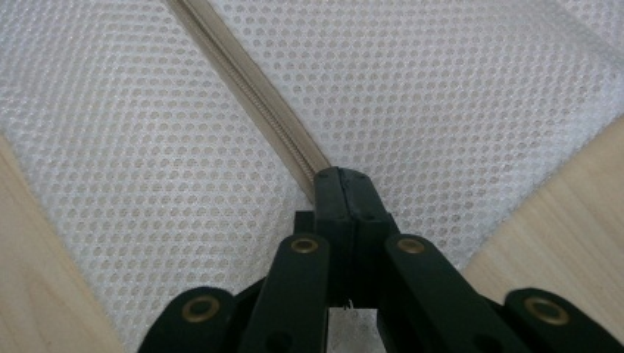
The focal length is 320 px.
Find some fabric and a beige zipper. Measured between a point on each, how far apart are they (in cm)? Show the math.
Fabric: at (449, 94), depth ≈ 10.3 cm
Beige zipper: at (270, 112), depth ≈ 9.8 cm
Gap across the image ≈ 5.8 cm
Depth gap = 10.3 − 9.8 = 0.5 cm
Distance = √(gap across the image² + depth gap²) = √(5.8² + 0.5²) = 5.8 cm
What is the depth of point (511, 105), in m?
0.101
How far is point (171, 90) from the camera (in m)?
0.098
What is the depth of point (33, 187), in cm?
11.1
